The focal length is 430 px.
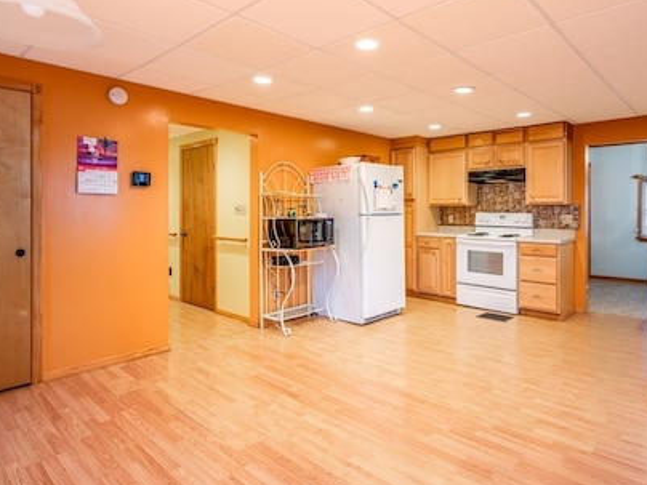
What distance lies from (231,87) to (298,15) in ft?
5.19

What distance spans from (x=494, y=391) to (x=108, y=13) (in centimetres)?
334

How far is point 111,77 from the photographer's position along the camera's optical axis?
347 centimetres

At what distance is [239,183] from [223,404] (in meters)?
2.58

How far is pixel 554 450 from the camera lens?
229cm

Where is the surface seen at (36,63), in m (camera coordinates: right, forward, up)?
(-2.06, 3.14, 1.30)

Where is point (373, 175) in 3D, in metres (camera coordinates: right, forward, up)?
(0.58, 4.77, 0.77)

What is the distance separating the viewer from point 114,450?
8.00ft

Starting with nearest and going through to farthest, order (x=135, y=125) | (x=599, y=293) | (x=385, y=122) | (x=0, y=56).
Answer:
(x=0, y=56)
(x=135, y=125)
(x=385, y=122)
(x=599, y=293)

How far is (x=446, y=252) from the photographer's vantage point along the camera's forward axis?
19.2 feet

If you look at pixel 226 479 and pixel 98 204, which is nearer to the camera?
pixel 226 479

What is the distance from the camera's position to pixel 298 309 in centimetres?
502

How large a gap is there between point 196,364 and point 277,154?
7.57 feet

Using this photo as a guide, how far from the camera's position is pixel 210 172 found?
531 cm

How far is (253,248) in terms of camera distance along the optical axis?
185 inches

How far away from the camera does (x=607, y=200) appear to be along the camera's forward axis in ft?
24.6

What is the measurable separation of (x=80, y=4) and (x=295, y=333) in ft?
10.8

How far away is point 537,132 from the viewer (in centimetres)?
511

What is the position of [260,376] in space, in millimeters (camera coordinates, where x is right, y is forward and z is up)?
(-464, 3385, -998)

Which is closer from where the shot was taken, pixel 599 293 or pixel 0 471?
pixel 0 471

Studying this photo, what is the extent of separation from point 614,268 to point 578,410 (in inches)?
235

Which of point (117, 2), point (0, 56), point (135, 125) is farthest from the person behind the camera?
point (135, 125)

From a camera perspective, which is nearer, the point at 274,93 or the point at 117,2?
the point at 117,2
